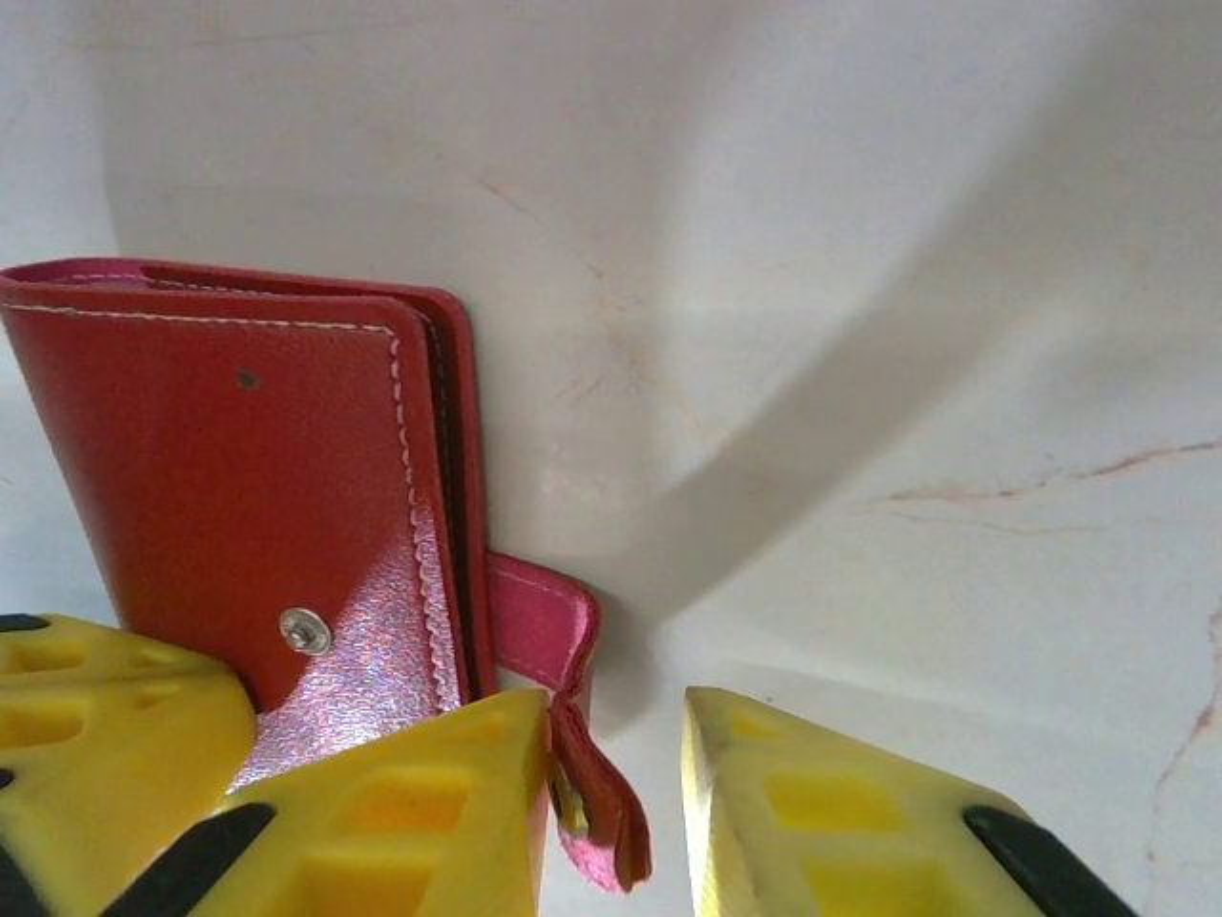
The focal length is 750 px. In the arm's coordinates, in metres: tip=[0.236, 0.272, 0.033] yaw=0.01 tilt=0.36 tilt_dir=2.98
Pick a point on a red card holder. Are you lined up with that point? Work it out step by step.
Red card holder: at (264, 434)
Where the gripper would land: (618, 727)
Error right in the picture ≈ -0.052 m
Error up in the picture ≈ 0.031 m
Picture right, in the arm's axes = (cos(yaw), sin(yaw)) = (cos(0.01), sin(0.01)) = (1.000, 0.010)
Picture up, in the arm's axes = (-sin(yaw), cos(yaw)) = (-0.010, 1.000)
Move = error right * picture right + error up * picture up = -0.052 * (1.000, 0.010) + 0.031 * (-0.010, 1.000) = (-0.052, 0.030) m
Goal = tip + move = (0.236, 0.272) + (-0.052, 0.030) = (0.184, 0.302) m
Length of the move = sqrt((-0.052)^2 + 0.030^2) = 0.060 m
Lined up (within 0.02 m)? 0.060 >= 0.02, so no
